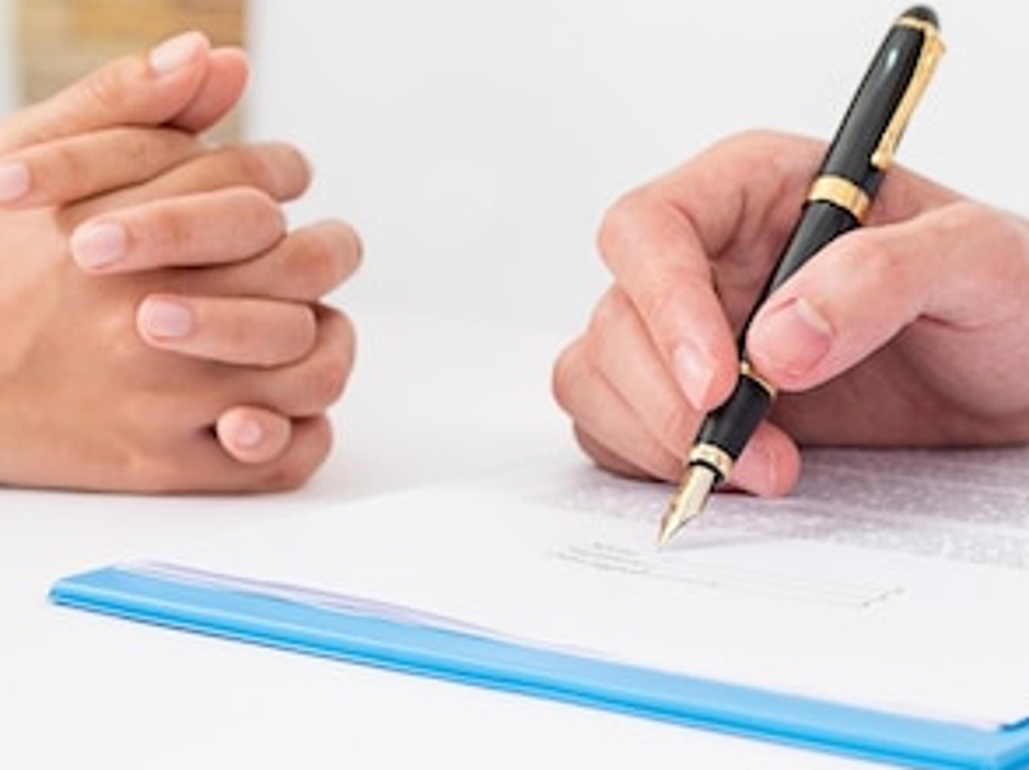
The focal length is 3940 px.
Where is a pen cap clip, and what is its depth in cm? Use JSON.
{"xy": [911, 85], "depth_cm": 95.8}
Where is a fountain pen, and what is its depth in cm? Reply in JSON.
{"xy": [813, 236], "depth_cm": 93.5}
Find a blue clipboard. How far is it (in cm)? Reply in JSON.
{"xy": [796, 708], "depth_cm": 75.9}
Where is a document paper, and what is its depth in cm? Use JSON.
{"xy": [897, 554], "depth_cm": 87.0}
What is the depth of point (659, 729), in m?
0.763
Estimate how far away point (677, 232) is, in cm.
94.2
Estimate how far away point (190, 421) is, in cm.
95.7
